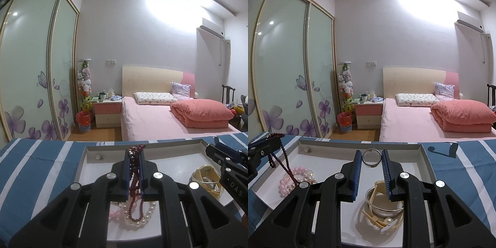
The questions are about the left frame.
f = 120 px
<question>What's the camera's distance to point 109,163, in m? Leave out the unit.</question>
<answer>0.263</answer>
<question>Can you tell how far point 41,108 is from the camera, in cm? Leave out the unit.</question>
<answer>103.0</answer>
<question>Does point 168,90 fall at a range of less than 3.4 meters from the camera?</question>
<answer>Yes.</answer>
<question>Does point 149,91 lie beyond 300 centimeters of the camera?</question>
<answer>No.</answer>
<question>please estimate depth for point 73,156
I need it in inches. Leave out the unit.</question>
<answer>11.1</answer>
